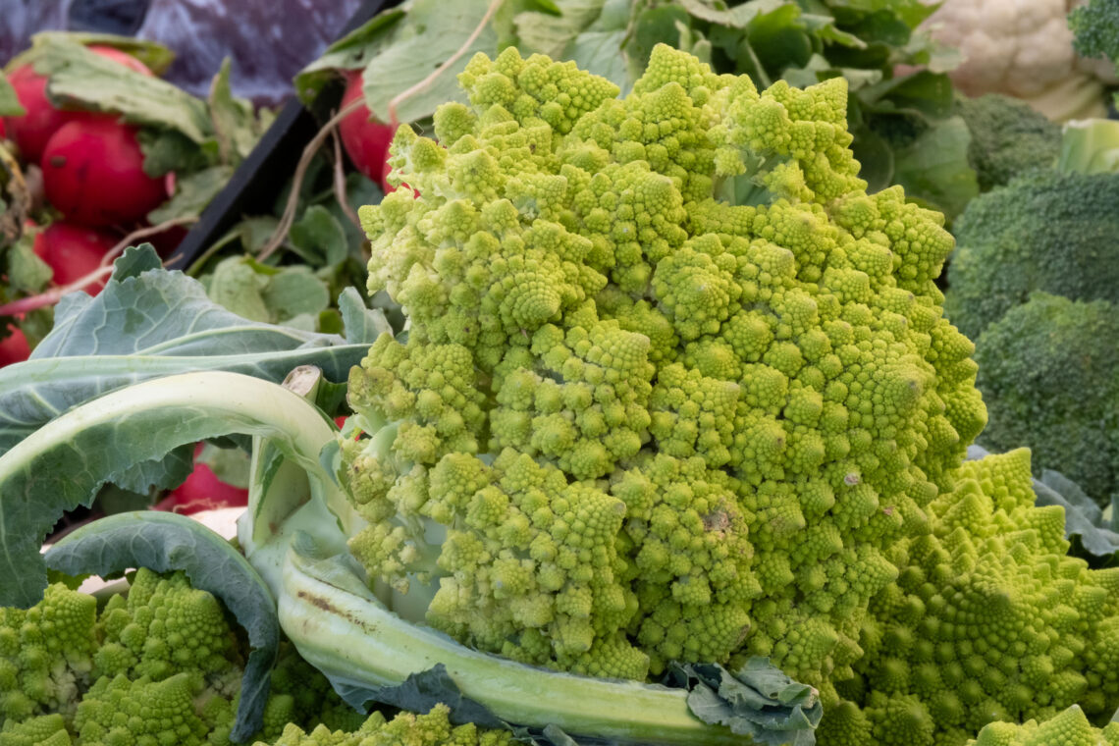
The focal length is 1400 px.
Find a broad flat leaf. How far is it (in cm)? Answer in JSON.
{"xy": [120, 90], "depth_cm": 45.2}
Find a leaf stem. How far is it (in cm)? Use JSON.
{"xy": [301, 176], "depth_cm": 44.2}
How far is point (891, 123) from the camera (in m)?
0.421
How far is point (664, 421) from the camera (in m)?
0.276
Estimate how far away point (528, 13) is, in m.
0.392
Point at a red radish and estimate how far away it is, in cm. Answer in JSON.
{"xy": [98, 175], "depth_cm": 44.9}
